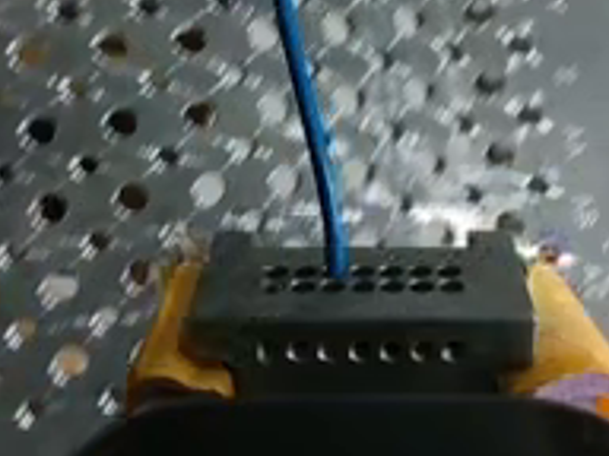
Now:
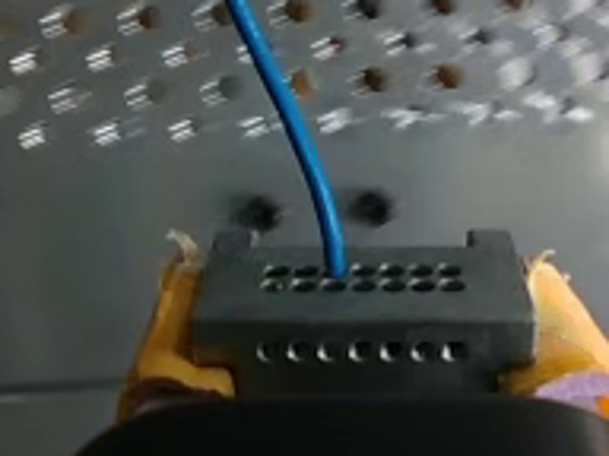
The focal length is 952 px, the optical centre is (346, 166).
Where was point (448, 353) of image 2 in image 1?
moved
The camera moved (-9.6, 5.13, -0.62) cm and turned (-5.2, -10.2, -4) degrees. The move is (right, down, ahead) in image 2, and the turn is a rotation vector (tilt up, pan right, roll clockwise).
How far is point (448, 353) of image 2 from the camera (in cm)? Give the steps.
Match in image 1: it moved, so can't triangulate
Depth ≈ 11.9 cm
